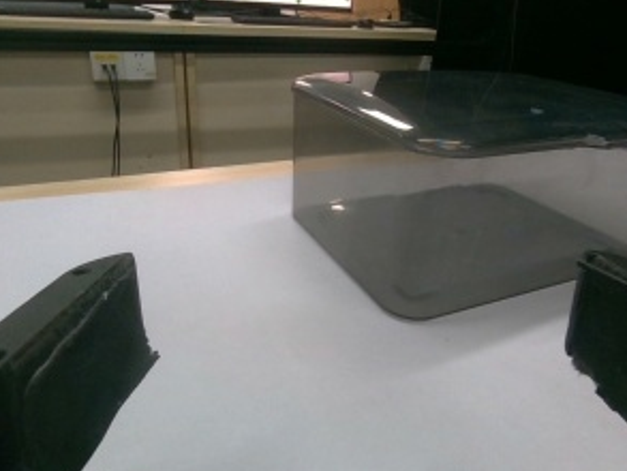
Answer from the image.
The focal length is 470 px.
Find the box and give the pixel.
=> (x=484, y=187)
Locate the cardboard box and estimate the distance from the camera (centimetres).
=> No cardboard box in view, so I can't say.
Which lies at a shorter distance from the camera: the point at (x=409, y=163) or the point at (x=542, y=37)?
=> the point at (x=409, y=163)
